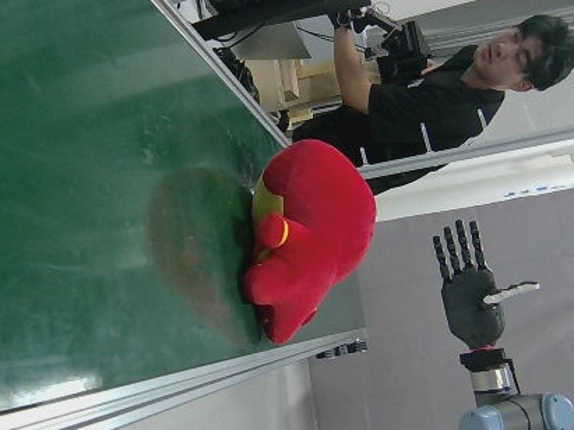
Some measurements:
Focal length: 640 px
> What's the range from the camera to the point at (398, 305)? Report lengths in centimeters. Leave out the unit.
171.6
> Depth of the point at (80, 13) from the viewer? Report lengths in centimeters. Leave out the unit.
32.9
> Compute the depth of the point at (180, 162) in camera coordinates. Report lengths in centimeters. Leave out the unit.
43.8
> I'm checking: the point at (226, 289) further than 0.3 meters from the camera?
Yes.
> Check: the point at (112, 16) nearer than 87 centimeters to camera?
Yes.
